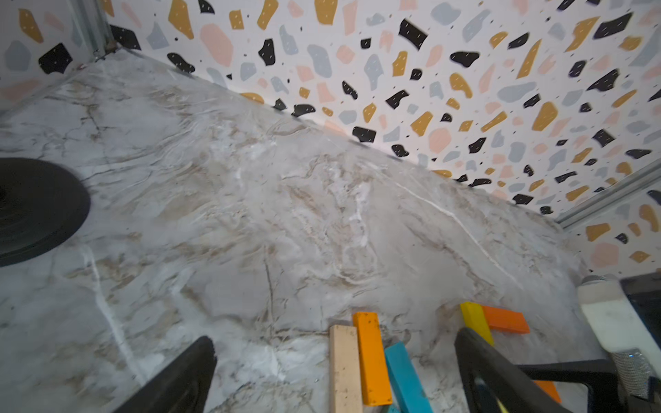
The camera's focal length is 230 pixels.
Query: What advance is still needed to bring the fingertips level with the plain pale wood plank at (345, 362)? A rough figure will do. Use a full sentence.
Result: The forward offset of the plain pale wood plank at (345, 362) from the gripper's fingertips along the tool axis is 4 inches.
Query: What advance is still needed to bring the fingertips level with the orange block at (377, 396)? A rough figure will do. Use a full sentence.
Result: The forward offset of the orange block at (377, 396) from the gripper's fingertips along the tool axis is 3 inches.
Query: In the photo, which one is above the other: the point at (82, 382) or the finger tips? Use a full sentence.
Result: In the photo, the finger tips are above the point at (82, 382).
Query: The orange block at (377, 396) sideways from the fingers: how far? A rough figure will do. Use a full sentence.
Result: The lateral move that lines the hand up with the orange block at (377, 396) is 2 inches right.
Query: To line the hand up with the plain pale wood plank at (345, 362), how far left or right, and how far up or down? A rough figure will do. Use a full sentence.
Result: Lining the jaws up with the plain pale wood plank at (345, 362) requires a translation of 1 inch right and 6 inches down.
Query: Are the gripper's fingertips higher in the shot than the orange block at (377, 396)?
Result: Yes.
